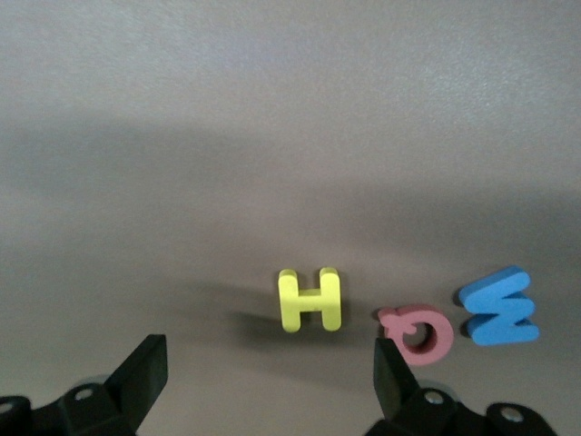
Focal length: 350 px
**How far from the camera would you say point (x=264, y=108) is?**
The z-distance from the camera to point (x=264, y=108) is 6.1 inches.

**If I drew a straight line from point (x=464, y=238) to point (x=173, y=63), how long would it be?**
The real-world distance between point (x=464, y=238) and point (x=173, y=63) is approximately 6.1 inches.

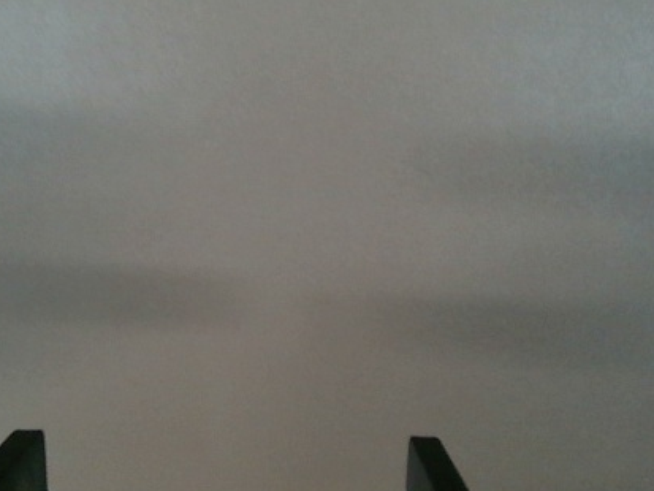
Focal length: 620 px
**How far from the camera would you say point (x=276, y=279) is?**
The z-distance from the camera to point (x=276, y=279) is 13.3 inches.

**If I drew a straight line from point (x=276, y=279) to point (x=498, y=68), how long would it be?**
The real-world distance between point (x=276, y=279) and point (x=498, y=68) is approximately 6.2 inches.

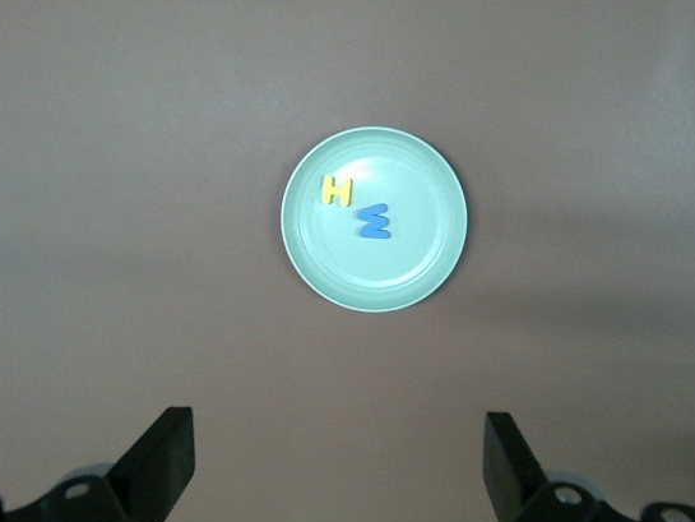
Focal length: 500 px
**How far from the camera would you say point (x=87, y=346) is?**
The z-distance from the camera to point (x=87, y=346) is 25.0 inches.

**If I drew a straight line from point (x=73, y=116) to point (x=460, y=520), how long would it be?**
The real-world distance between point (x=73, y=116) and point (x=460, y=520) is approximately 26.3 inches.

